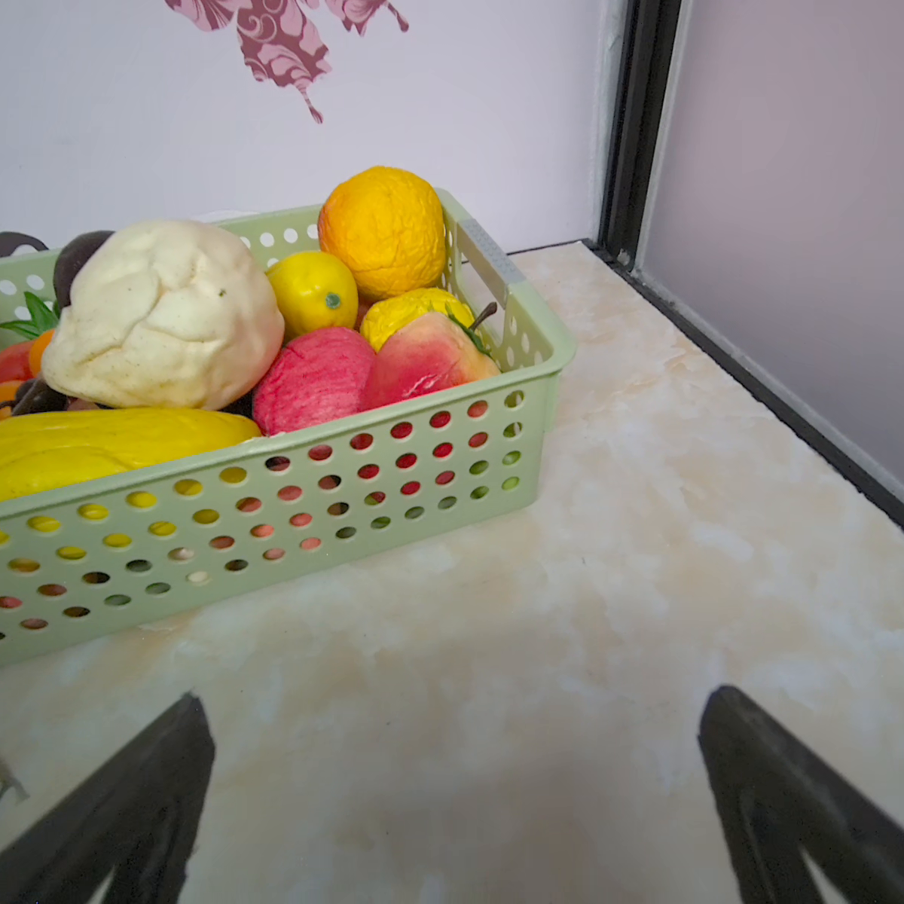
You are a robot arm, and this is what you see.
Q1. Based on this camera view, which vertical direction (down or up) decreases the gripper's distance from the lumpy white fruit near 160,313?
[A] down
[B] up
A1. B

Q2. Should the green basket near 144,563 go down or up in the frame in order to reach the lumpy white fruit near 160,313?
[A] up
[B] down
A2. A

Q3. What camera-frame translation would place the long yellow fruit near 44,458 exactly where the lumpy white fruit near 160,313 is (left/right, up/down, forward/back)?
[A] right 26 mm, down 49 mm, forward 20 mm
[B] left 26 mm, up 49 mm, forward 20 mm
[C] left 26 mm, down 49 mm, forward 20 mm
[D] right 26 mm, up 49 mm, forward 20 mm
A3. D

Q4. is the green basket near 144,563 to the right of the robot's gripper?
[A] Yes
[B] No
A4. B

